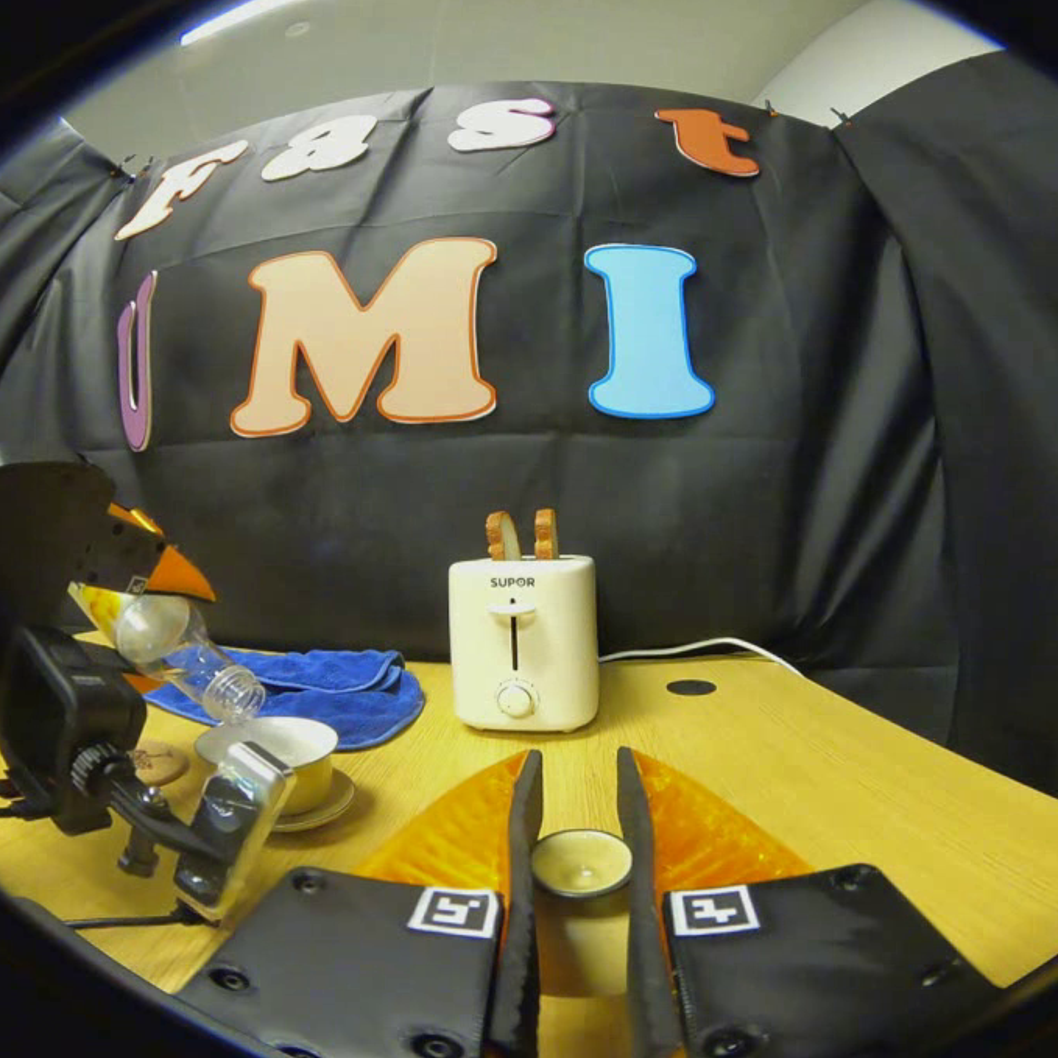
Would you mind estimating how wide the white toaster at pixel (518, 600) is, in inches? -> 5.2 inches
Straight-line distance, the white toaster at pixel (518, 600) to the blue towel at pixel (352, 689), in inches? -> 9.2 inches
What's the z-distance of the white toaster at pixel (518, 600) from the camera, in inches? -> 16.5 inches
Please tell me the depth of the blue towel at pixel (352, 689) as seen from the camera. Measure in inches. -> 18.6 inches
